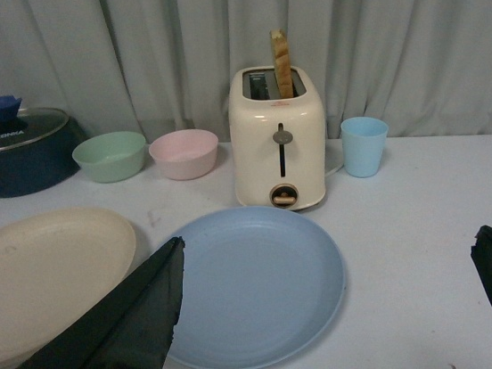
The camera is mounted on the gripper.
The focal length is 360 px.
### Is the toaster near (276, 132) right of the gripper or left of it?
left

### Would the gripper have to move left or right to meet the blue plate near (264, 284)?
left

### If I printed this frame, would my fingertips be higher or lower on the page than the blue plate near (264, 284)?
higher

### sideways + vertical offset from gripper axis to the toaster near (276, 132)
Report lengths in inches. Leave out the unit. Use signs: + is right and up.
-0.8, -4.7

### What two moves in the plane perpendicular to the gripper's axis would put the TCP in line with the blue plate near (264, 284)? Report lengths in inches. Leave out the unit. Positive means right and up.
-1.3, -10.1

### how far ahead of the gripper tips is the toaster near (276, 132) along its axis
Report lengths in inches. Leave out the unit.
12.5

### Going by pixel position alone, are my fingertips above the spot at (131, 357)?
yes

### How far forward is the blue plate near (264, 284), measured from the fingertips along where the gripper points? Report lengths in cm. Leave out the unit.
20.2

